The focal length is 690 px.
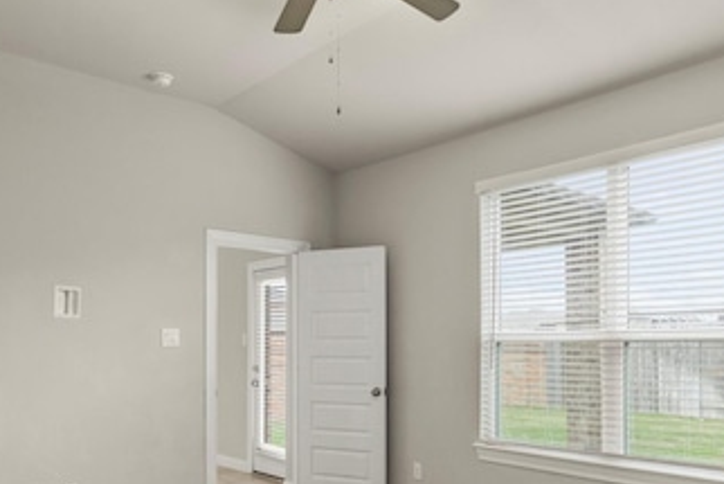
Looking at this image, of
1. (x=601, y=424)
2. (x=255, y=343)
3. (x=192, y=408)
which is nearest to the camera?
(x=601, y=424)

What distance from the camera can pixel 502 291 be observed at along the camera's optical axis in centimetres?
458

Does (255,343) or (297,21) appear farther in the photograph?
(255,343)

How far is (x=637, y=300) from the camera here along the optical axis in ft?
12.6

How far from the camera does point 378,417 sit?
5.10m

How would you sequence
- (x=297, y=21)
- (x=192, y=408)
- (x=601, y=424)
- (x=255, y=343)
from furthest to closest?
(x=255, y=343), (x=192, y=408), (x=601, y=424), (x=297, y=21)

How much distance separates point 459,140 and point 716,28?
186cm

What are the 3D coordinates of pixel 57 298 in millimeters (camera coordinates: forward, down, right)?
(4248, 359, -1885)

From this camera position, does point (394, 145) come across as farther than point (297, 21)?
Yes

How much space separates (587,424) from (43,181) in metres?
3.61

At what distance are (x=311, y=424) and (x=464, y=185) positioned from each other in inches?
86.5

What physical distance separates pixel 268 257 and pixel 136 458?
265cm

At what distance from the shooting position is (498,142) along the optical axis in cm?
469

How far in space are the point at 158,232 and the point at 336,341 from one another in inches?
61.5

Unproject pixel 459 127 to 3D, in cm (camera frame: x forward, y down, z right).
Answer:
(478, -75, 66)

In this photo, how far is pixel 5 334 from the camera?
4.02 meters

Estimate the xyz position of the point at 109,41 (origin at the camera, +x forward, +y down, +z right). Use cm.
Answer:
(408, -111, -144)

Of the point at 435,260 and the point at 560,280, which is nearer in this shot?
the point at 560,280

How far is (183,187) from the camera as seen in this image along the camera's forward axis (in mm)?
4938

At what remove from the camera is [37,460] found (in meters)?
4.05

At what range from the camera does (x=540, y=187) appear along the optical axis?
4427mm

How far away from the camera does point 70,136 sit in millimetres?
4448

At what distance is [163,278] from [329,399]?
159 centimetres
